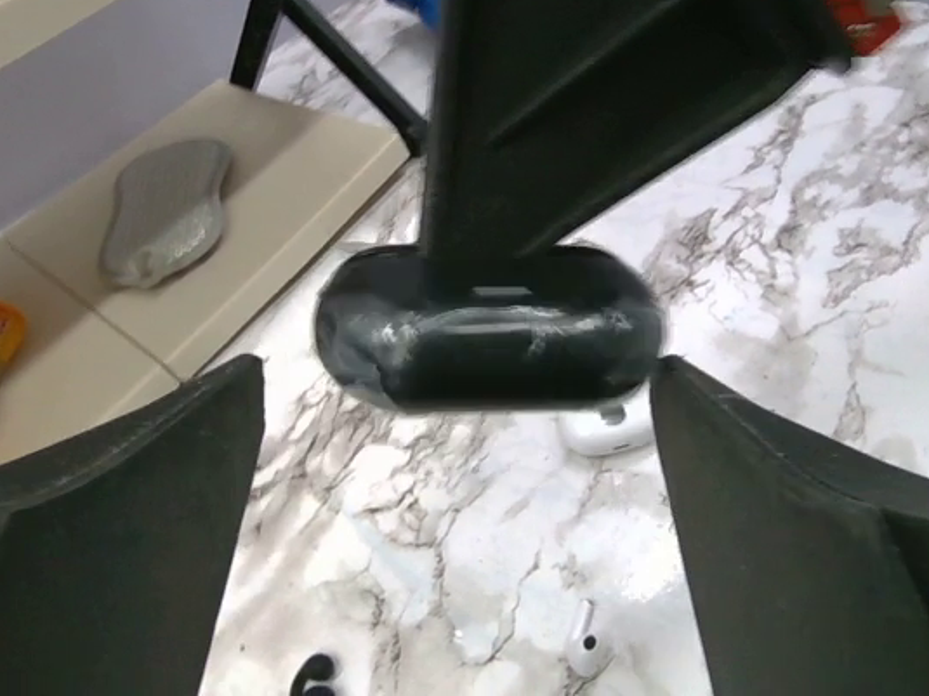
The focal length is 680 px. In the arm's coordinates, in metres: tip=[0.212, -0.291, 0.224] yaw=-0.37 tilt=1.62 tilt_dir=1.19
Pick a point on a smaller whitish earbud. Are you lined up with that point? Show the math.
Smaller whitish earbud: at (589, 648)
Where the gripper would land if it went straight down: (458, 373)
Error right in the image ≈ 0.016 m
Error up in the image ≈ -0.005 m
Image right, in the arm's axes = (cos(yaw), sin(yaw)) = (cos(-0.37), sin(-0.37)) = (0.932, -0.362)
Image up, in the arm's axes = (-sin(yaw), cos(yaw)) = (0.362, 0.932)
Move = error right * image right + error up * image up = 0.016 * (0.932, -0.362) + (-0.005) * (0.362, 0.932) = (0.013, -0.010) m
Goal = tip + move = (0.212, -0.291) + (0.013, -0.010) = (0.225, -0.301) m
Length of the move = sqrt(0.013^2 + (-0.010)^2) = 0.016 m
Lined up (within 0.02 m)? 0.016 < 0.02, so yes
